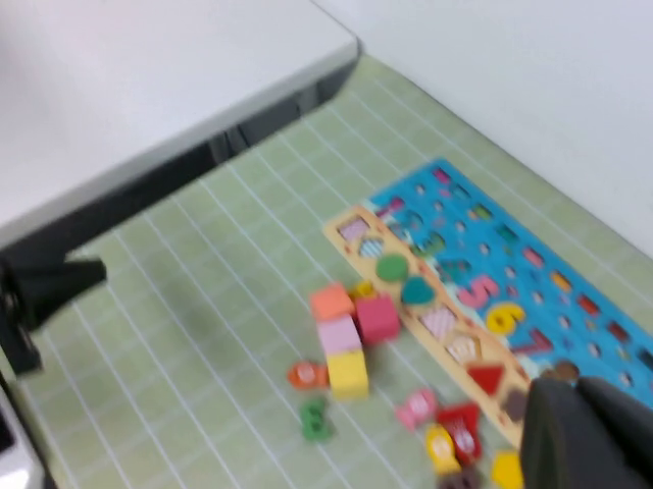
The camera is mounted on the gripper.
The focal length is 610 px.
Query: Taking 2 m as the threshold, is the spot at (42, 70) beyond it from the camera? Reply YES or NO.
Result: NO
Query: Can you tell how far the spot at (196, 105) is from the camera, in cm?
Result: approx. 82.0 cm
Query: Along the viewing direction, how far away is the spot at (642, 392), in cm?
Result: approx. 57.6 cm
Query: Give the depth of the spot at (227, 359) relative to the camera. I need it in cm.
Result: approx. 62.2 cm
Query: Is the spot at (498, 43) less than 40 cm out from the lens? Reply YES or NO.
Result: NO
